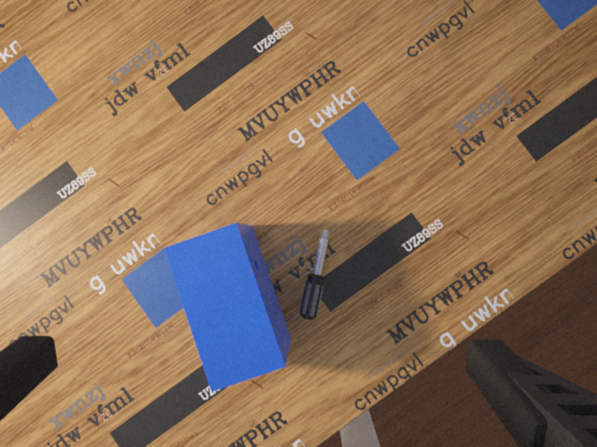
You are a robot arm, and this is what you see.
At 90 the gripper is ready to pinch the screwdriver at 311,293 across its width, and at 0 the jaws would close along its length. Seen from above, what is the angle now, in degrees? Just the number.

78

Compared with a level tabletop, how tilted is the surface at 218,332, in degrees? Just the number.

0

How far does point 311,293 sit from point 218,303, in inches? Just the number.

4.2

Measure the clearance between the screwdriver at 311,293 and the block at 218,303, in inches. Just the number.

0.7

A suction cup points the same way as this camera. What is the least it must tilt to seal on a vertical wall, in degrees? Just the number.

87

